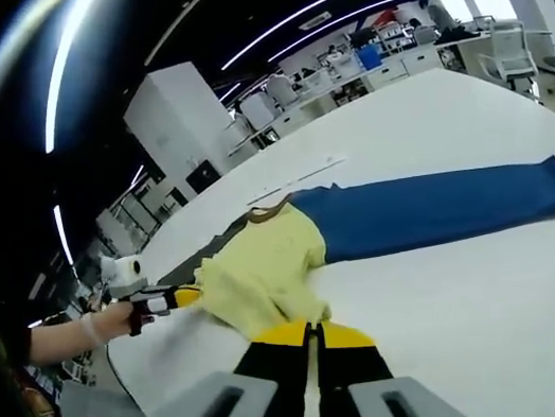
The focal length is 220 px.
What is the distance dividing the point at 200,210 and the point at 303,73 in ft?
19.81

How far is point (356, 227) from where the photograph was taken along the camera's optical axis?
263mm

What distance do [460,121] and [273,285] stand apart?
16.09 inches

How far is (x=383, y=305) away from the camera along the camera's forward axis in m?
0.16

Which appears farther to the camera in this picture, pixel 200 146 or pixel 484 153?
pixel 200 146

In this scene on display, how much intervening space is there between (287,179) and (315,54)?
6.35 m

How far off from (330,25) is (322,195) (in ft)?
21.75

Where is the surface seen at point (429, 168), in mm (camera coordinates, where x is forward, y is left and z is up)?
(252, -206, 58)

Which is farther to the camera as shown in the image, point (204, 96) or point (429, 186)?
point (204, 96)

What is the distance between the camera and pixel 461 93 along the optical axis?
34.8 cm

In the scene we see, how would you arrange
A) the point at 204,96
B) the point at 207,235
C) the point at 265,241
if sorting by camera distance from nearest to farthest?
the point at 265,241 → the point at 207,235 → the point at 204,96

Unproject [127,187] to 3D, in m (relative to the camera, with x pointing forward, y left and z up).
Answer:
(5.154, 4.177, 0.607)

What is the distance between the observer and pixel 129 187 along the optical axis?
5134mm

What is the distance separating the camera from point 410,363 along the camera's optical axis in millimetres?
110

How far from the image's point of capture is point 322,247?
0.27m

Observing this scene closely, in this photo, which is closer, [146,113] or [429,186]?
[429,186]

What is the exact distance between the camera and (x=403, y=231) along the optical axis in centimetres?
20.9

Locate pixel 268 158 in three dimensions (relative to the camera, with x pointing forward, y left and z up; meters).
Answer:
(0.930, 0.041, 0.210)

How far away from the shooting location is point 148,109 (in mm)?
2552

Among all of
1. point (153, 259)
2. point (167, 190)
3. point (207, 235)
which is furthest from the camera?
point (167, 190)

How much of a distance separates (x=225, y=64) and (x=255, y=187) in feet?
16.33

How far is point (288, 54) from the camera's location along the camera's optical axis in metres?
5.34

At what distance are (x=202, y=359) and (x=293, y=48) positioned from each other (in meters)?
6.88
